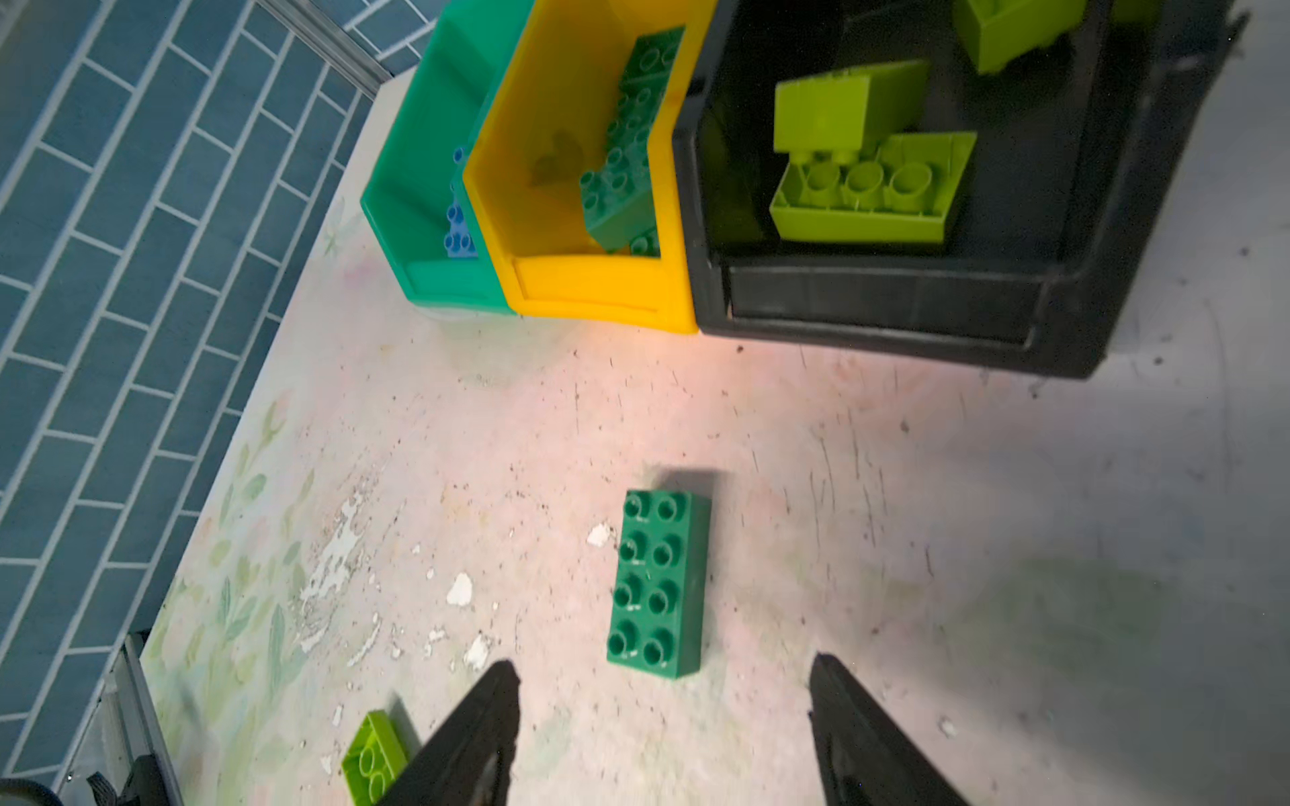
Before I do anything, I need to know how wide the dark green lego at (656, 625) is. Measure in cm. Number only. 3.5
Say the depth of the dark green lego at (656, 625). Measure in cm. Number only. 17.1
